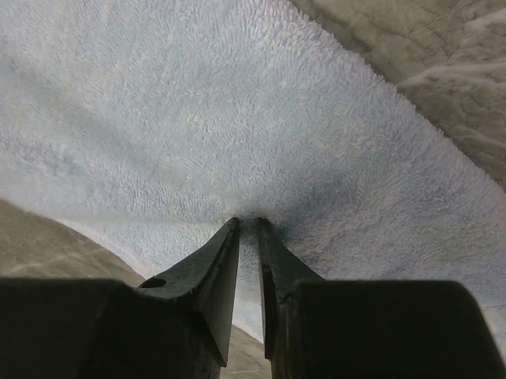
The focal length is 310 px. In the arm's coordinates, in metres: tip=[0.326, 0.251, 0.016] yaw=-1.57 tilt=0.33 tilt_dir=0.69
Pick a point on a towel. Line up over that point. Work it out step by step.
Towel: at (160, 120)
Going straight down, the gripper lands at: (248, 226)
Offset right in the picture ≈ -0.033 m
Offset up in the picture ≈ 0.053 m
Picture right, in the arm's axes = (cos(yaw), sin(yaw)) = (cos(-1.57), sin(-1.57)) = (0.001, -1.000)
Picture up, in the arm's axes = (-sin(yaw), cos(yaw)) = (1.000, 0.001)
Move = offset right * picture right + offset up * picture up = -0.033 * (0.001, -1.000) + 0.053 * (1.000, 0.001) = (0.053, 0.033) m
Target = tip + move = (0.326, 0.251) + (0.053, 0.033) = (0.379, 0.284) m
Distance to move = sqrt(0.053^2 + 0.033^2) = 0.062 m
Lined up before the move (within 0.02 m)? 0.062 >= 0.02, so no
